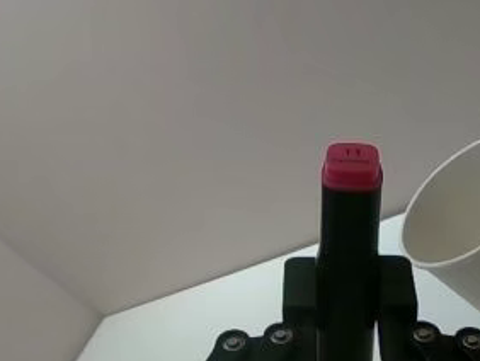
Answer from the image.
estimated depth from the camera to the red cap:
13.4 centimetres
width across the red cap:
1.2 centimetres
